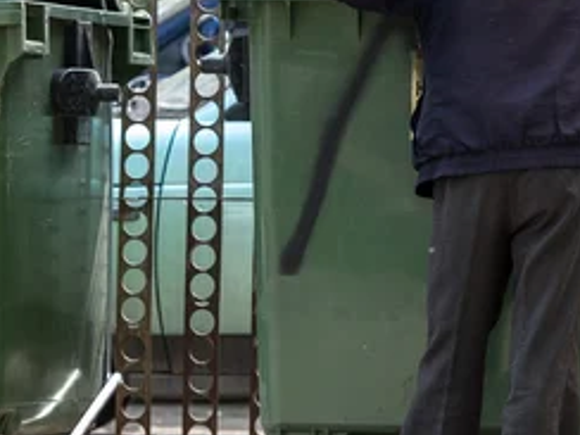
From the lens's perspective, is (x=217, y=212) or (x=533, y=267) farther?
(x=217, y=212)

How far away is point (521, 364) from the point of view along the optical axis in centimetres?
1105

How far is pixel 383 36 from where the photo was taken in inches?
452

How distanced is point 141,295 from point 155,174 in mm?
733

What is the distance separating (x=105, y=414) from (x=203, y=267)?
564mm

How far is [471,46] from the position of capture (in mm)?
10841

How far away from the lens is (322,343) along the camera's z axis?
38.2 feet

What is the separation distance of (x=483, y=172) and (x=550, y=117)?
0.73ft

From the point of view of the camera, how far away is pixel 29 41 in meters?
11.9

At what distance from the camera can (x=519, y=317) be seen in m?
11.1

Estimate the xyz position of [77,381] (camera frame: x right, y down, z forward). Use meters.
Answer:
(-0.57, 0.44, 12.90)

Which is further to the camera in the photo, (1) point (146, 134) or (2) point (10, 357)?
(1) point (146, 134)

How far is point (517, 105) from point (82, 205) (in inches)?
88.8

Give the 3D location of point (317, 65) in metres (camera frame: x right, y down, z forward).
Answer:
(0.07, -0.37, 11.52)

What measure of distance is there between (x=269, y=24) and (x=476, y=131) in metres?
0.87

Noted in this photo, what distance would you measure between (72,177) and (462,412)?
1774 millimetres

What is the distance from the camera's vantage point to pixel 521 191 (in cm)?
1092

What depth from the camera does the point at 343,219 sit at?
455 inches

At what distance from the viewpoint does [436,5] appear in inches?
433

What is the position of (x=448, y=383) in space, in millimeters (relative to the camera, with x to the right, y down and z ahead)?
(369, 388, 11214)

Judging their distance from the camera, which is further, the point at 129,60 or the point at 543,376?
the point at 129,60
